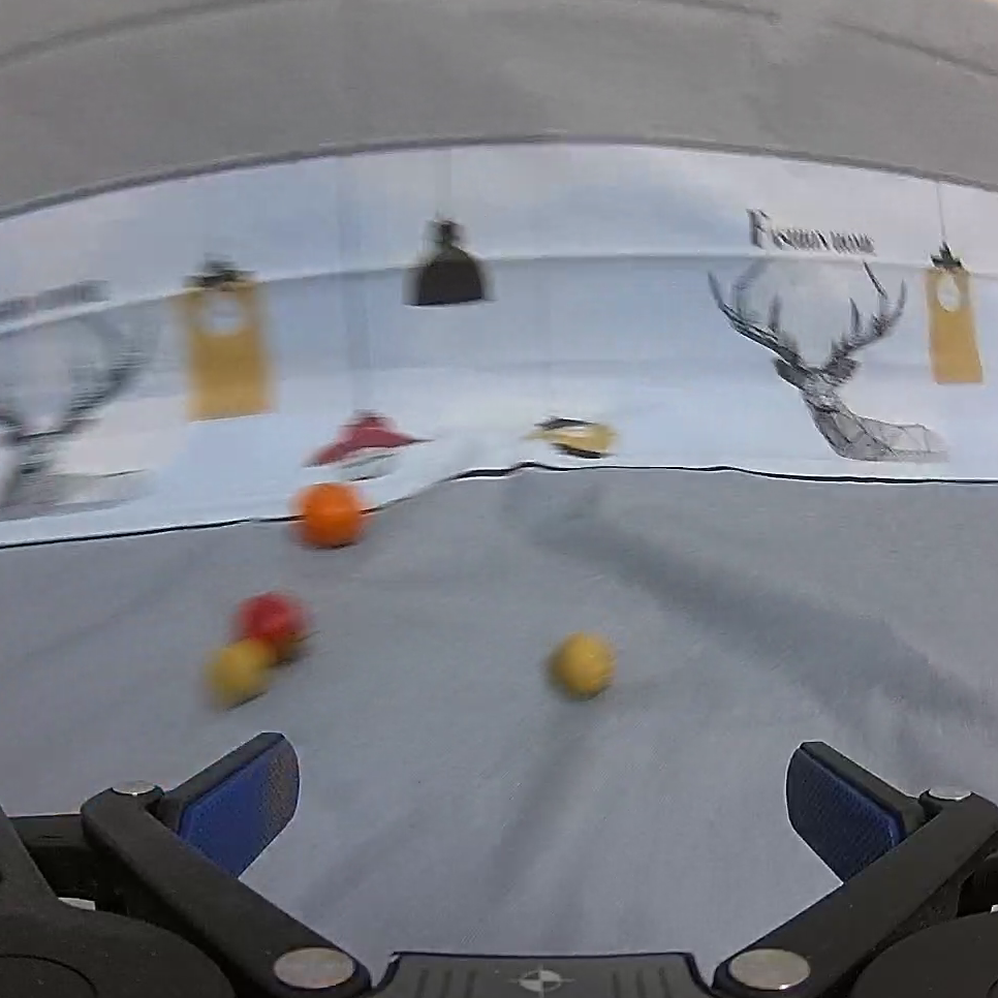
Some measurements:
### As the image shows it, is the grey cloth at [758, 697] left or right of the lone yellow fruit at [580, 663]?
right

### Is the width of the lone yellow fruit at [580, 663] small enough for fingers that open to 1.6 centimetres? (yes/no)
no

